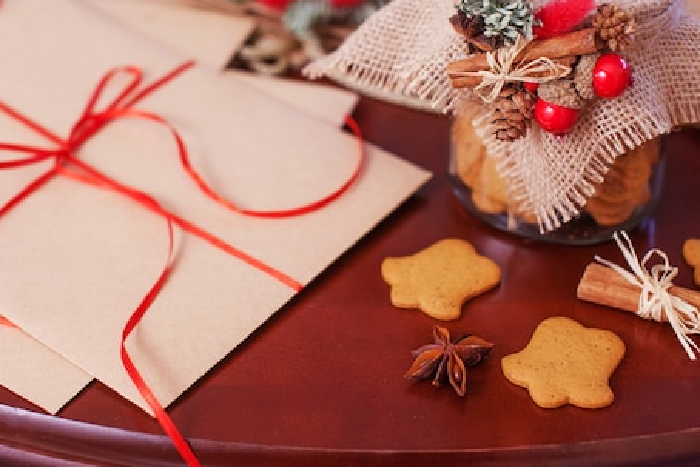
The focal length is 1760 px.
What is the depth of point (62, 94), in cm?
81.8
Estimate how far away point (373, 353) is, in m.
0.69
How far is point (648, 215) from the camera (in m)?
0.74
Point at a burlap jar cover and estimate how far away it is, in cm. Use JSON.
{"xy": [602, 127], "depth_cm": 67.8}
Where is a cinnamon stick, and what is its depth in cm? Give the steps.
Position in the image: (526, 54)
Opposite edges: (447, 76), (594, 37)
Size in pixels = √((594 − 447)² + (76 − 37)²) = 152 px
Real size ≈ 5.8 cm
Distance = focal length × real size ÷ size in pixels = 1760 × 5.8 ÷ 152 = 67.2 cm
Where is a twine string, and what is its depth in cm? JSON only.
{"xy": [659, 292], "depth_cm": 68.9}
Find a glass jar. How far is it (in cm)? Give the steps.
Position in the image: (595, 215)
Opposite edges: (450, 181), (657, 201)
Size in pixels = √((657 − 450)² + (201 − 181)²) = 208 px
Real size ≈ 8.6 cm
Distance = focal length × real size ÷ size in pixels = 1760 × 8.6 ÷ 208 = 72.8 cm
